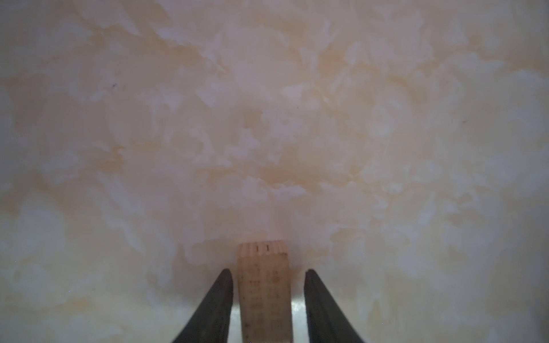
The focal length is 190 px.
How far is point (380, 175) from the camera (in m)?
0.105
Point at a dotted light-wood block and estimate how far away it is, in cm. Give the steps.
Pixel: (264, 266)
Opposite edges: (238, 293), (290, 291)
Size in pixels = sqrt((290 - 238)**2 + (293 - 291)**2) = 52 px
True size ~ 2.3 cm
Distance from the camera = focal length * true size / size in pixels = 190 * 2.3 / 52 = 8.4 cm
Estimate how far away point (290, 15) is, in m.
0.100
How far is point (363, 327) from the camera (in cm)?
10.7
